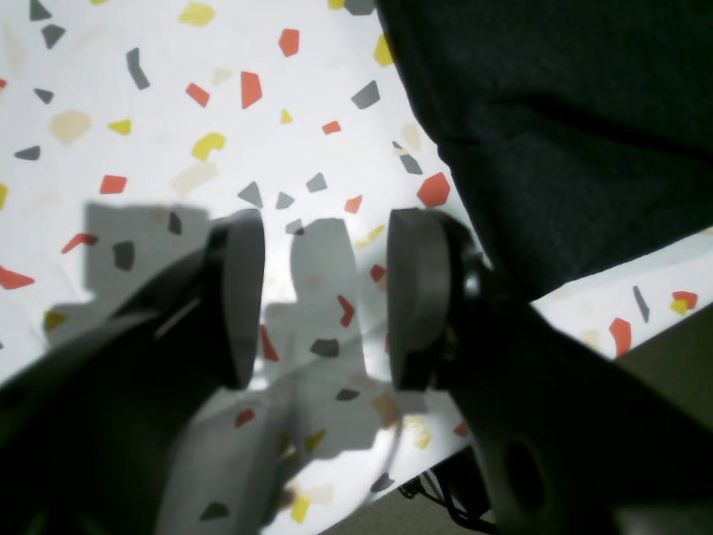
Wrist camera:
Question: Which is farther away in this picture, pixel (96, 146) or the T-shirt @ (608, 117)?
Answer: the T-shirt @ (608, 117)

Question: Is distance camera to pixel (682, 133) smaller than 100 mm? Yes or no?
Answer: no

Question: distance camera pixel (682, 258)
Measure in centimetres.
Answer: 18.4 cm

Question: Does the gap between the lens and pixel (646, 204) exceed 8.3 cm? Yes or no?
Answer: yes

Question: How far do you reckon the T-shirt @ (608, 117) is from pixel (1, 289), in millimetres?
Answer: 230 mm

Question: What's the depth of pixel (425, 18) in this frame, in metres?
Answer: 0.157 m

